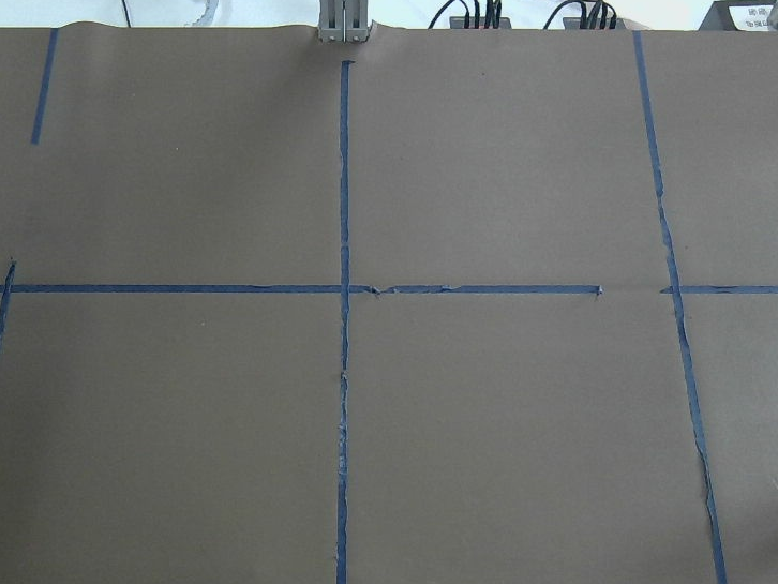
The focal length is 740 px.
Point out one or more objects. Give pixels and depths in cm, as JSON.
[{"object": "aluminium frame post", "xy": [342, 17], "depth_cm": 99.0}]
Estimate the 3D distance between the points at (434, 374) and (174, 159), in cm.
44.3
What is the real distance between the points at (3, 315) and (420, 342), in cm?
49.7
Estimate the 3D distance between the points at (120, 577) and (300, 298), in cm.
37.1
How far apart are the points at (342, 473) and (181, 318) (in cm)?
26.8
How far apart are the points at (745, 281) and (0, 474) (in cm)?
89.5
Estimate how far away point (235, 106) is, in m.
0.989
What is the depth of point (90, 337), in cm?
87.5
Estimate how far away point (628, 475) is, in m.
0.822
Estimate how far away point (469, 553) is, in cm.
78.9
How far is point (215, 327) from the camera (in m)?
0.882
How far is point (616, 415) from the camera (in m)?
0.848
